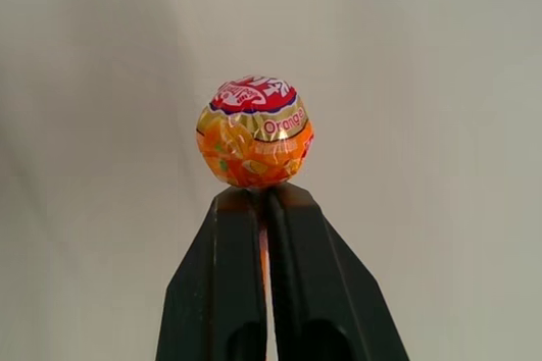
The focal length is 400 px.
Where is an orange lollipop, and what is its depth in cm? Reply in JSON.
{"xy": [254, 131], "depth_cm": 8.7}
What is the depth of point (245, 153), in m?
0.09
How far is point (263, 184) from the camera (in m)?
0.09
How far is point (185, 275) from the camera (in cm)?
6.7
